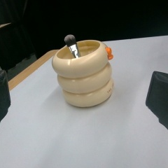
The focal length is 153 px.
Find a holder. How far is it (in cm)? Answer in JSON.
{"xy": [84, 75], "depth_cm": 24.4}
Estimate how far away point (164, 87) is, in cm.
7.9
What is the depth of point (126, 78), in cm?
33.2
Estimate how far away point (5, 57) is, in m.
2.296
